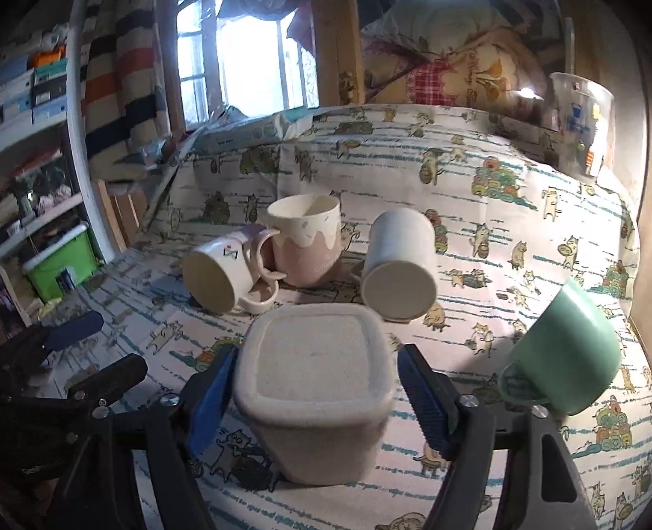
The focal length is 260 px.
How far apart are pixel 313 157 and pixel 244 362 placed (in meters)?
0.37

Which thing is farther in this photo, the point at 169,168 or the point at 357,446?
the point at 169,168

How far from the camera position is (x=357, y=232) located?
404mm

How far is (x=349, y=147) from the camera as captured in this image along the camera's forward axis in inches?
14.57

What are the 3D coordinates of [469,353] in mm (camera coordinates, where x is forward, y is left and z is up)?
(208, -134, -80)

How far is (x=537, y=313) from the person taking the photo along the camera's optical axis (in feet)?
0.80

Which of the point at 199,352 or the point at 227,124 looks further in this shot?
the point at 227,124

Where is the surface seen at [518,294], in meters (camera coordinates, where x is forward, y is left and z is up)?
(0.272, -0.249, -0.034)

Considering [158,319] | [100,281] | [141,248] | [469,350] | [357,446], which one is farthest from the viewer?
[141,248]

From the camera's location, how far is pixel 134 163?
0.51 m

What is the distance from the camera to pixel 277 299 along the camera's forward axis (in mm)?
294

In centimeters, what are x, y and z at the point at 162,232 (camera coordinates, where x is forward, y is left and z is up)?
(52.0, 37.6, 8.0)

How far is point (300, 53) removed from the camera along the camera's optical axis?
53.51 inches

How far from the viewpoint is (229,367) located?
3.90 inches

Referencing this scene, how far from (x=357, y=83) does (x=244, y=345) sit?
0.53 meters

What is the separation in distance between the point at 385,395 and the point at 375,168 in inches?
13.55

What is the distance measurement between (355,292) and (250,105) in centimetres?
186.8

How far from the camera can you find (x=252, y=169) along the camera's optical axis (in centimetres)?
44.4

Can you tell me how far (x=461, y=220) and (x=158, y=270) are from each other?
486 millimetres

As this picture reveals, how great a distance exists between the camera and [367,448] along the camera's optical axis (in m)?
0.09

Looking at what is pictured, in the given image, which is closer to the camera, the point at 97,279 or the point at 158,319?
the point at 158,319

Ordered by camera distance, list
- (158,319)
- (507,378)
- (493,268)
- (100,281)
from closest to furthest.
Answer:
(507,378), (158,319), (493,268), (100,281)

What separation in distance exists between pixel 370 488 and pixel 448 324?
176mm
